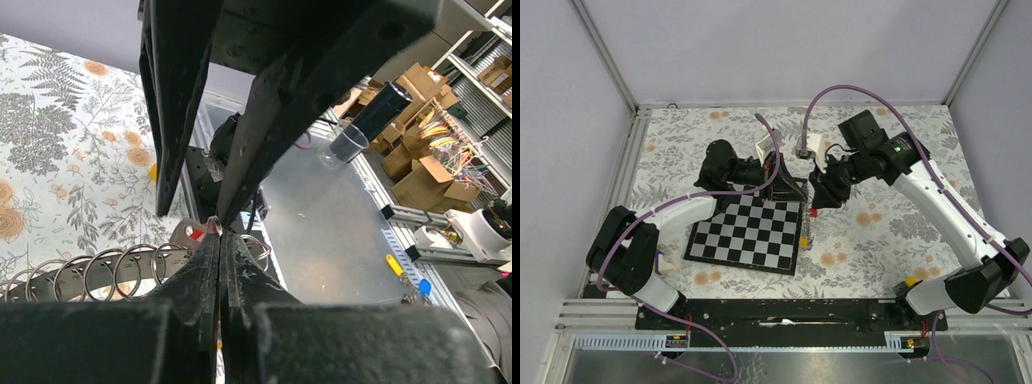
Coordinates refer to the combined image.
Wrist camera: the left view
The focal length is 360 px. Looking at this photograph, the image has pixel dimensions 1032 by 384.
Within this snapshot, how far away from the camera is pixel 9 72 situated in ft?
1.66

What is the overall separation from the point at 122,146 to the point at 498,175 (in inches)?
147.91

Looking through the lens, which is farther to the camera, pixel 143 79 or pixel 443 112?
pixel 443 112

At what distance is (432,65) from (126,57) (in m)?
4.30

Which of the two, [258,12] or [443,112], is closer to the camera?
[258,12]

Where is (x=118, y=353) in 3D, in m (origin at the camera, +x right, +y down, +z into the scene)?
(-0.012, 0.014, 0.029)

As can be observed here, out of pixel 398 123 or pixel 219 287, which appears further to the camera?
pixel 398 123

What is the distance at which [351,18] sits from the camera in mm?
100

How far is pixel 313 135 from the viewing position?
3.051ft

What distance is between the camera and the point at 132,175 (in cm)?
50.9

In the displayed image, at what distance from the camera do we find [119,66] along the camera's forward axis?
68.3 cm

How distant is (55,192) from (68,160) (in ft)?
0.20

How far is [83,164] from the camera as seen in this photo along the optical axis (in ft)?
1.55

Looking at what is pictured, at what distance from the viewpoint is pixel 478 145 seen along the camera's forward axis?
12.319 feet

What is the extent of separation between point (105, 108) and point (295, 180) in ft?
1.27

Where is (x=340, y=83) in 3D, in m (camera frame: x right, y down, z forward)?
(0.027, -0.035, 0.120)

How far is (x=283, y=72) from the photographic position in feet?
0.45
